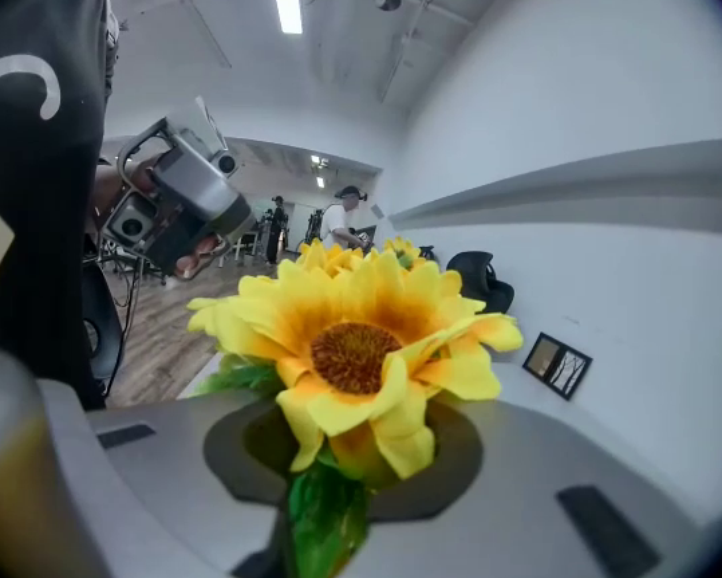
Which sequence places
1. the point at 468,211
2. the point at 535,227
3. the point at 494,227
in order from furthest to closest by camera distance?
the point at 468,211
the point at 494,227
the point at 535,227

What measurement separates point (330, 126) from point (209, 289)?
2724 millimetres

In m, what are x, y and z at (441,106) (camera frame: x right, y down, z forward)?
(0.726, -1.571, 1.309)

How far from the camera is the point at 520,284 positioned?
29.15 inches

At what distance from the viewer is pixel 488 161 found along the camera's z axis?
2.637ft

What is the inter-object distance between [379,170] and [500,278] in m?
2.259

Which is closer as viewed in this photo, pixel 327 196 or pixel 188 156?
pixel 188 156

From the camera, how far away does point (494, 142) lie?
75.3 centimetres

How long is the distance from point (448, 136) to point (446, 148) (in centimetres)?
11.2

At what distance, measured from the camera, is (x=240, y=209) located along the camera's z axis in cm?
9.2

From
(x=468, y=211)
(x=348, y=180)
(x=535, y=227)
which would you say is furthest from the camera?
(x=348, y=180)

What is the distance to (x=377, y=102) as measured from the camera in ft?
6.898

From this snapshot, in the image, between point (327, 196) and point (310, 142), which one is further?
point (327, 196)

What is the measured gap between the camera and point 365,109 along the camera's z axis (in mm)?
2114

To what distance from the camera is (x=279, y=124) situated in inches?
79.61

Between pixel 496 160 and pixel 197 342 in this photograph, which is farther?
pixel 197 342

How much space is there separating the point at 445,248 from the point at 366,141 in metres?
1.939

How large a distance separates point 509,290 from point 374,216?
8.479 feet

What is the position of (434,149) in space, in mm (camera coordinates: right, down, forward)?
(622, -1137, 1399)

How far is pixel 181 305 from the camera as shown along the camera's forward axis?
179.5 cm

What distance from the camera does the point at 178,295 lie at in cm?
193.6

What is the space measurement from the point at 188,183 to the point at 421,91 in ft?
9.611

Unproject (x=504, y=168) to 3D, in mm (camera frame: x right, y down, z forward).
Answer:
(641, -518, 700)
